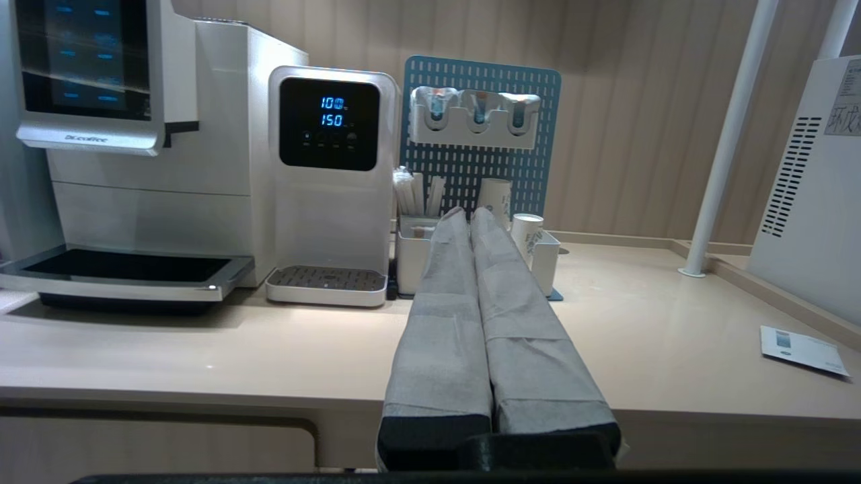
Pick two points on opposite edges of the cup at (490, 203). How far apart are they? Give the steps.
Real size ≈ 5.9 cm
Edge pixels: (477, 203), (510, 204)
Size in the image = √((510 - 477)² + (204 - 203)²) = 33 px
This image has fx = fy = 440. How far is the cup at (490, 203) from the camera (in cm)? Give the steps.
Distance from the camera = focal length × real size / size in the image = 440 × 5.9 / 33 = 78.7 cm
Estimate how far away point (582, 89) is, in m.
1.064
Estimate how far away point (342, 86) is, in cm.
62.7
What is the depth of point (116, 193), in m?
0.652
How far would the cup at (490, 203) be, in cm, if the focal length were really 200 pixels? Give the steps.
Distance from the camera = focal length × real size / size in the image = 200 × 5.9 / 33 = 35.8 cm
